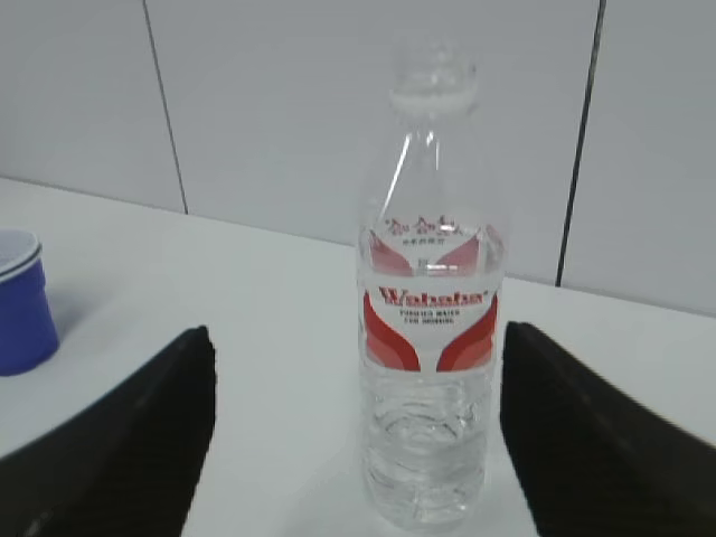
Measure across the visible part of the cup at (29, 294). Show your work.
Actual size ~ 9.8 cm
Edge pixels: (29, 233), (29, 369)
Apparent size = 369 - 233 = 136 px
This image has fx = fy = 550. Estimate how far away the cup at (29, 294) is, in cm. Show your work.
Distance = focal length * actual size / apparent size = 550 * 9.8 / 136 = 39.6 cm
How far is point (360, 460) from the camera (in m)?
0.314
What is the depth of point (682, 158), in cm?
38.0
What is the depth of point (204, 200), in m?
0.598
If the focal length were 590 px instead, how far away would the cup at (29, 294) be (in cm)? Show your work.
Distance = focal length * actual size / apparent size = 590 * 9.8 / 136 = 42.5 cm
